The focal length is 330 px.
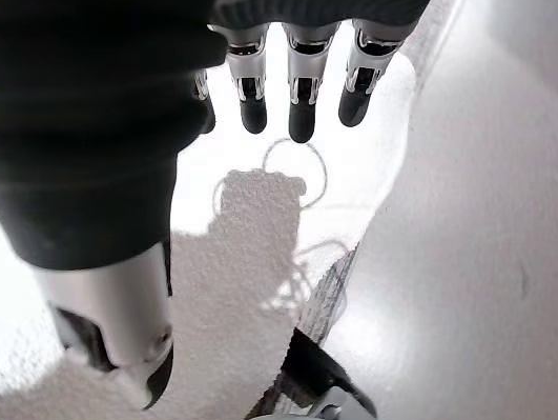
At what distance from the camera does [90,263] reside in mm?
61

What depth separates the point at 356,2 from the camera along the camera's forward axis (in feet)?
0.265

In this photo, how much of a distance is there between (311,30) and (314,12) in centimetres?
5.2

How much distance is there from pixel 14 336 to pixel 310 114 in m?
0.259

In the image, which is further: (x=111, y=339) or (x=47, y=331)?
(x=47, y=331)

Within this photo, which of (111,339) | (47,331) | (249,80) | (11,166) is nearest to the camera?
(11,166)

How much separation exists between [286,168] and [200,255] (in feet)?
0.416

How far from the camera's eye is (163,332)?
7.9 cm

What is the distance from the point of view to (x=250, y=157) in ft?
1.085

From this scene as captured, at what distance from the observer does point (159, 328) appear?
7.7cm

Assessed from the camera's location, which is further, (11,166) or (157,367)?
(157,367)

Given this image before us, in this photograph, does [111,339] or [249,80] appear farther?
[249,80]

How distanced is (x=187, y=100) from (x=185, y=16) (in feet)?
0.043

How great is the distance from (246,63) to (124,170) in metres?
0.117

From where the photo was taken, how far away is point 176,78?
0.055m

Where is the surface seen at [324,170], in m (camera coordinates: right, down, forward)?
(0.050, -0.045, 0.375)

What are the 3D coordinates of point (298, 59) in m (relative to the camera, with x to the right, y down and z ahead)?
(0.009, -0.067, 0.151)

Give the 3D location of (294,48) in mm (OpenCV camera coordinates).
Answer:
(7, -70, 146)

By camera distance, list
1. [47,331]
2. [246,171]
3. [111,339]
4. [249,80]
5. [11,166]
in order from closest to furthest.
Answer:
1. [11,166]
2. [111,339]
3. [249,80]
4. [47,331]
5. [246,171]

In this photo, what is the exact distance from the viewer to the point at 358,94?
0.163 m

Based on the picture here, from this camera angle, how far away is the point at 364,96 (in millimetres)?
163

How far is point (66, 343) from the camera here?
70mm

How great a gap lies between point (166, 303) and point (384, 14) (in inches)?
3.54
